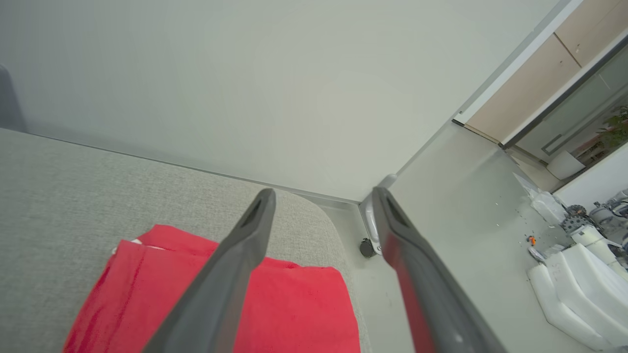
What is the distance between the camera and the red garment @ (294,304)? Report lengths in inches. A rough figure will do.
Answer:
about 8 inches
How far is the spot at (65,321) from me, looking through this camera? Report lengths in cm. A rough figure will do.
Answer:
about 14 centimetres
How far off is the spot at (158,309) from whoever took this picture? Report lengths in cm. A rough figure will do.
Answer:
about 14 centimetres
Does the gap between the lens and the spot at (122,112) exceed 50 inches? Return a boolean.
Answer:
false
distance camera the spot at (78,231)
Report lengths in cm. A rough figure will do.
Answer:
about 18 centimetres
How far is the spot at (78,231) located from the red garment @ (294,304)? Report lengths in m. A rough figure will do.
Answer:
about 0.18 metres
